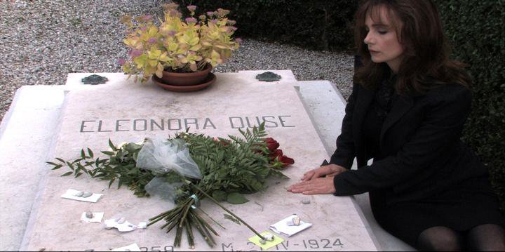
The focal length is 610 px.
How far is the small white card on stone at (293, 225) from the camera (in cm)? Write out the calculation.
Endpoints: (269, 227), (312, 224)
Actual span ≈ 21.8 cm
Span in pixels = √((312 − 269)² + (227 − 224)²) = 43 px
Distance = focal length × actual span / span in pixels = 610 × 21.8 / 43 = 309.3 cm
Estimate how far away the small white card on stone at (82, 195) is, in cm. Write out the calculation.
Endpoints: (63, 193), (100, 198)
Actual span ≈ 20.3 cm
Span in pixels = √((100 − 63)² + (198 − 193)²) = 37 px
Distance = focal length × actual span / span in pixels = 610 × 20.3 / 37 = 334.7 cm
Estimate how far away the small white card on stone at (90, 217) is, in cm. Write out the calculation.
Endpoints: (80, 217), (103, 217)
Actual span ≈ 11.5 cm
Span in pixels = 103 − 80 = 23 px
Distance = focal length × actual span / span in pixels = 610 × 11.5 / 23 = 305.0 cm
